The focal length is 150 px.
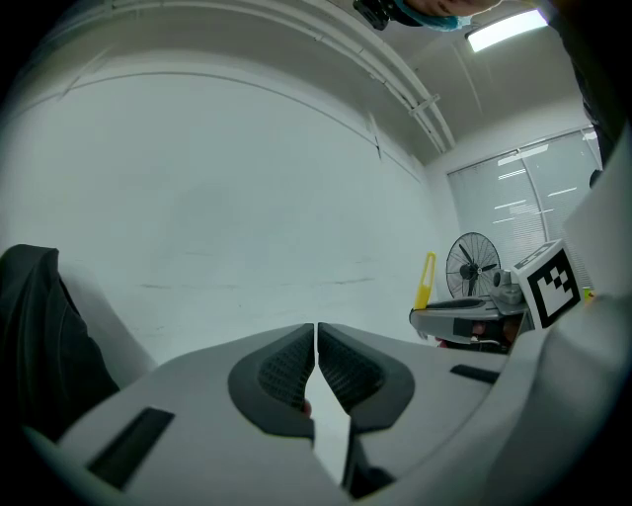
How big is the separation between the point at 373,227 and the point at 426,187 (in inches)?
65.34

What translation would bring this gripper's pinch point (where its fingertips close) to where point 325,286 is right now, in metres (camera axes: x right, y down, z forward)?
(0.036, 0.102, 0.562)

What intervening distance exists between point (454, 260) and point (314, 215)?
1635 mm

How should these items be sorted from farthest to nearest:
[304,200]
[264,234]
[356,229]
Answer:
[356,229] → [304,200] → [264,234]

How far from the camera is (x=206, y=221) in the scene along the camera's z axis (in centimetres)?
45.1

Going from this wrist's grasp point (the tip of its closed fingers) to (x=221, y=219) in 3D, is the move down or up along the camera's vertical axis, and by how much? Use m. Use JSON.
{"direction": "up", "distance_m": 0.170}

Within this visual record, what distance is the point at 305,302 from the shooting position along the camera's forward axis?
610 millimetres

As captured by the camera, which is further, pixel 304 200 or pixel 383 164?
pixel 383 164

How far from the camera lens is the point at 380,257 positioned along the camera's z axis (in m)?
0.923

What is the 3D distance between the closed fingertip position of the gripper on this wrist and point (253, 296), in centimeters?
47.2

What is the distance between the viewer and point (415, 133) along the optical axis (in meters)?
1.827

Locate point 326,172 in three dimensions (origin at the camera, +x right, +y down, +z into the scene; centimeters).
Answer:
(5.8, -44.1, 76.6)

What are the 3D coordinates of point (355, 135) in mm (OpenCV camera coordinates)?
(320, -928, 992)

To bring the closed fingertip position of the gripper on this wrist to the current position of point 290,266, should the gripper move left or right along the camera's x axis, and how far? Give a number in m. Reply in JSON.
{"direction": "left", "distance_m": 0.109}

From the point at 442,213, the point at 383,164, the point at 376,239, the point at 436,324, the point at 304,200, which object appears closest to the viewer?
the point at 436,324

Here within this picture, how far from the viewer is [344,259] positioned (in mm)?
752

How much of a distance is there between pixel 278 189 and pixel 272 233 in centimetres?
20.4

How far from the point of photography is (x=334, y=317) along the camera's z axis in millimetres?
674

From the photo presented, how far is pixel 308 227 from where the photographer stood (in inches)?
26.14

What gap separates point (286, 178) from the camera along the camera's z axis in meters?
0.636

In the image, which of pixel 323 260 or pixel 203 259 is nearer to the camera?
pixel 203 259

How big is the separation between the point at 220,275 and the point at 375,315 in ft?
2.772

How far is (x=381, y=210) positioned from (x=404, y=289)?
62.7 cm

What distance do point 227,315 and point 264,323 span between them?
136 mm

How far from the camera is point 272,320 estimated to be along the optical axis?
52.7 centimetres

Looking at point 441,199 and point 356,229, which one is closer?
point 356,229

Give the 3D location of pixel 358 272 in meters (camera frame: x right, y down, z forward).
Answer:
(0.237, 0.110, 0.796)
